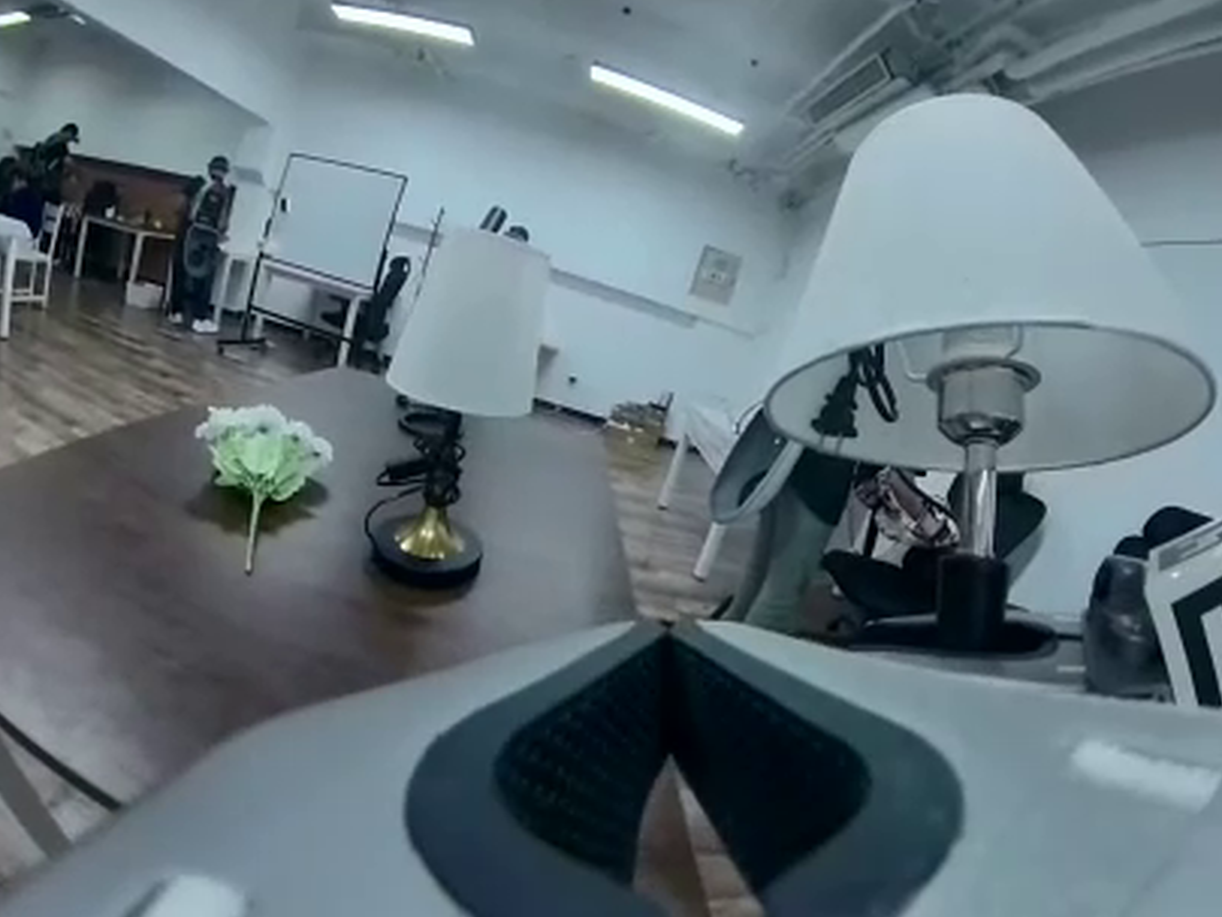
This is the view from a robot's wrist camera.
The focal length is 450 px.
Operator: From this photo, how wide is the pale shade at 469,345? [inches]
Robot: 4.9
Operator: Tell me the distance from the viewpoint to the pale shade at 469,345. [inches]
Robot: 15.8
